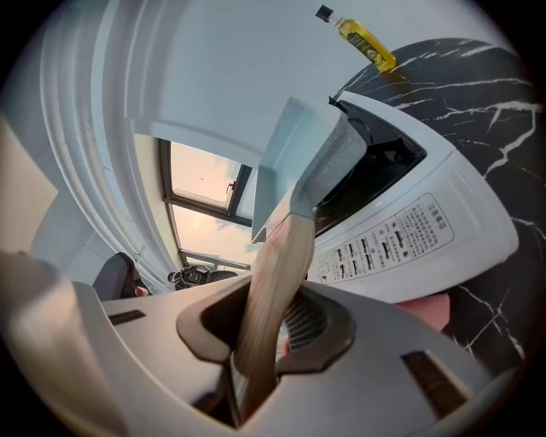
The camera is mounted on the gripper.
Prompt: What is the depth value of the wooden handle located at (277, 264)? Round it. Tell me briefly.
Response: The range from the camera to the wooden handle located at (277, 264) is 3 inches.

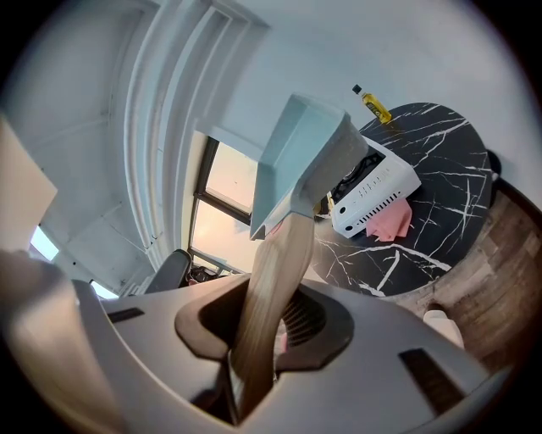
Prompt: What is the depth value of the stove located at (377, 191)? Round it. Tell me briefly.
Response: The range from the camera to the stove located at (377, 191) is 10 inches.

